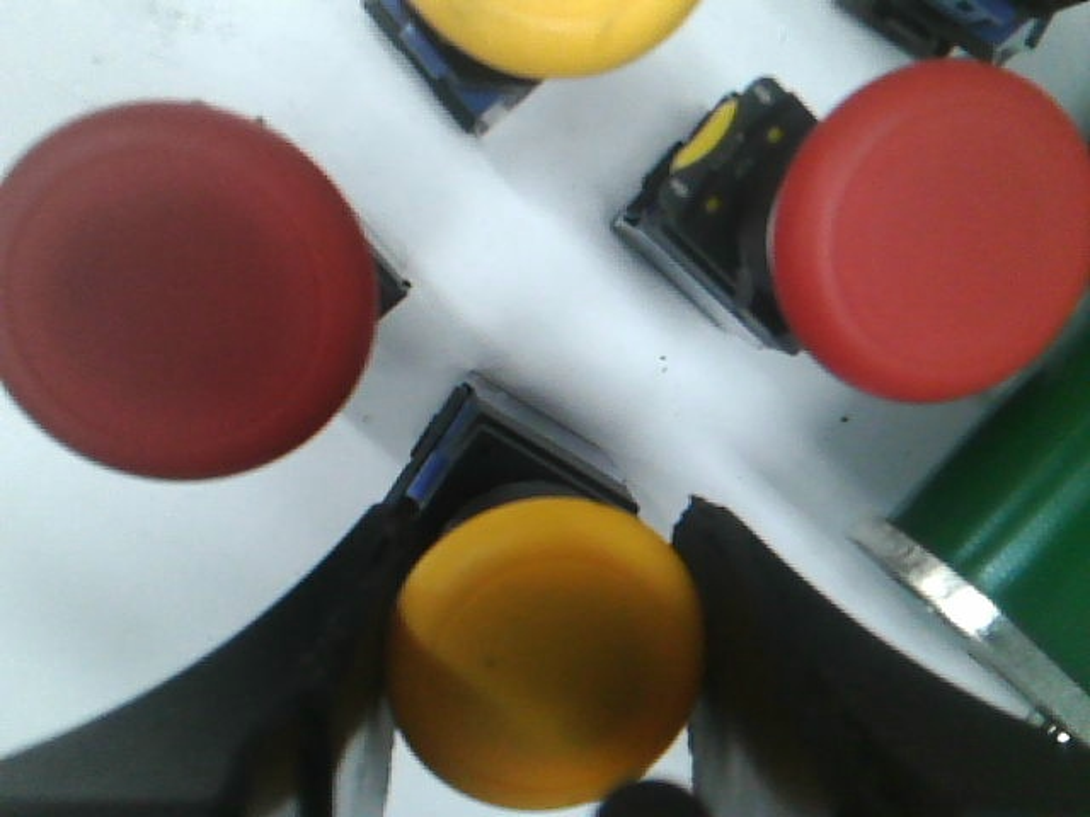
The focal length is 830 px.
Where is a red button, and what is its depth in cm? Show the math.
Position in the image: (181, 288)
Edge pixels: (190, 102), (190, 480)
Size in pixels = 480 - 102 = 378 px
Real size ≈ 3.8 cm
Depth = focal length × real size / size in pixels = 830 × 3.8 / 378 = 8.3 cm
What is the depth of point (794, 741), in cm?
8.0
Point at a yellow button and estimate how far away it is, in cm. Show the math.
Position in the image: (547, 647)
Edge pixels: (398, 595), (692, 708)
Size in pixels = √((692 - 398)² + (708 - 595)²) = 315 px
Real size ≈ 3.7 cm
Depth = focal length × real size / size in pixels = 830 × 3.7 / 315 = 9.7 cm
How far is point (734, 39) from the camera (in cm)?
16.1
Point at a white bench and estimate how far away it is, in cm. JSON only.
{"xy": [511, 274], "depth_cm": 16.3}
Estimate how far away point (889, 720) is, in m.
0.069
